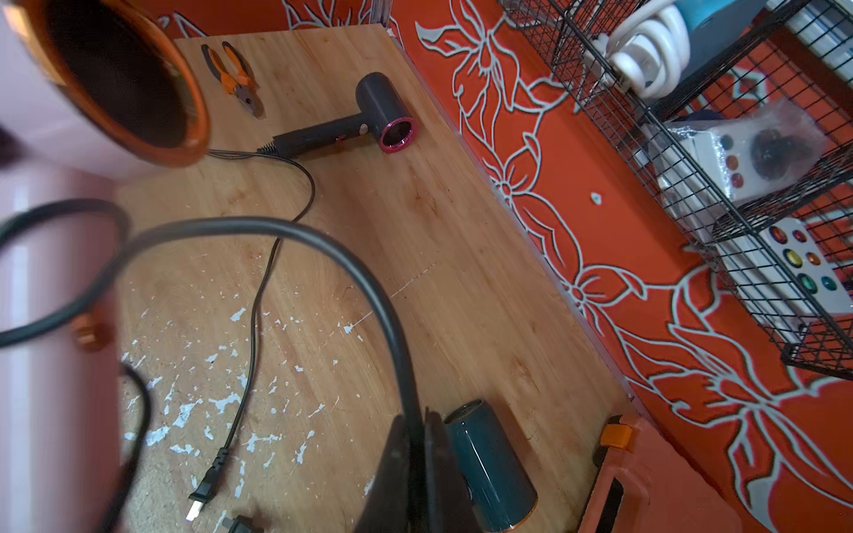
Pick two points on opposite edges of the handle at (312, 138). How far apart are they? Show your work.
True size ≈ 15.0 cm
Opposite edges: (276, 149), (365, 123)
Size in pixels = sqrt((365 - 276)^2 + (149 - 123)^2) = 93 px
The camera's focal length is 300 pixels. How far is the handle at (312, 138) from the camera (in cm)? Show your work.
Distance = focal length * true size / size in pixels = 300 * 15.0 / 93 = 48.4 cm
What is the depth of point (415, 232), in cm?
50.9
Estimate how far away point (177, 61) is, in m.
0.15
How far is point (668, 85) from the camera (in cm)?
21.2
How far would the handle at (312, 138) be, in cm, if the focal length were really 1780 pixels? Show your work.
Distance = focal length * true size / size in pixels = 1780 * 15.0 / 93 = 287.1 cm
